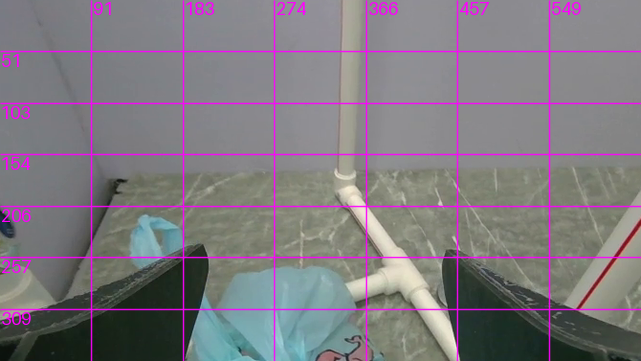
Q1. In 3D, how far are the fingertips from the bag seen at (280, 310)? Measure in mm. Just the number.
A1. 191

